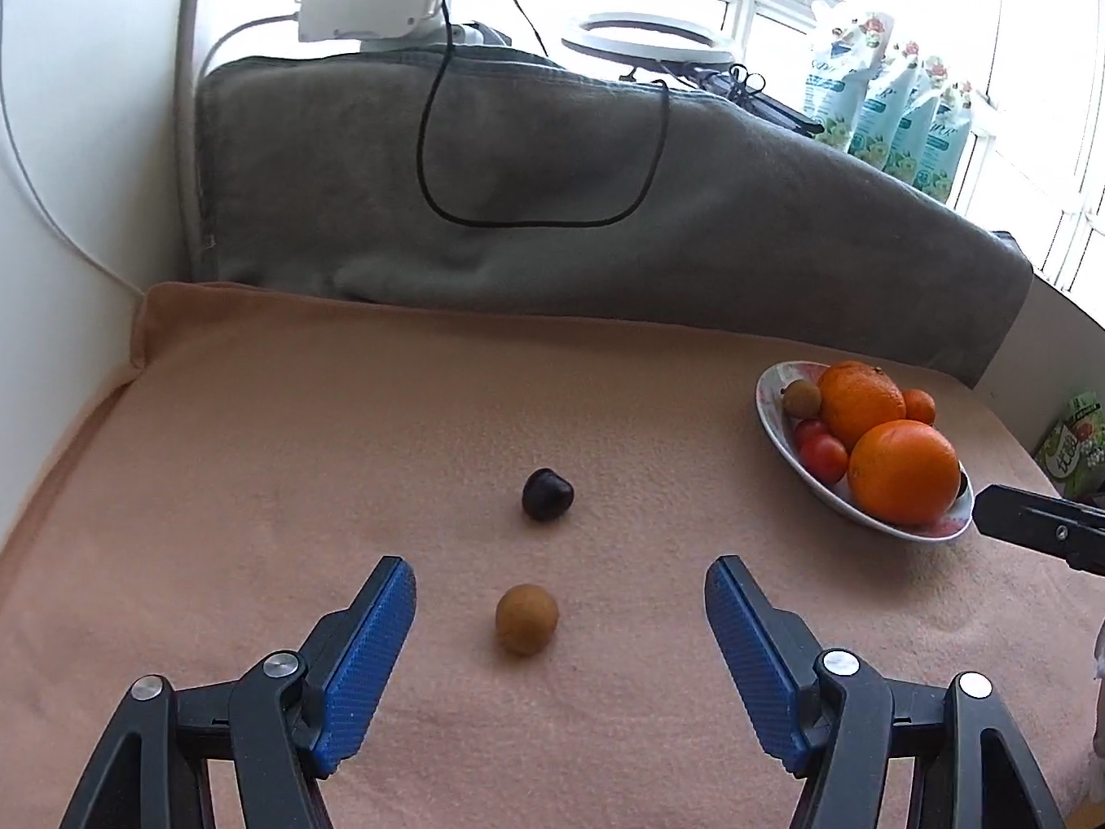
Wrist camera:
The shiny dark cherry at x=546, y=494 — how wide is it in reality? 2.3 centimeters, roughly.
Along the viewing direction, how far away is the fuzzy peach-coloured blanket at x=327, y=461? 24.2 centimeters.
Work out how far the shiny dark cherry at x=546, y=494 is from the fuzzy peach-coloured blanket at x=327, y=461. ~11.6 centimeters
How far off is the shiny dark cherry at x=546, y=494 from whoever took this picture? The shiny dark cherry at x=546, y=494 sits about 23.5 centimeters away.
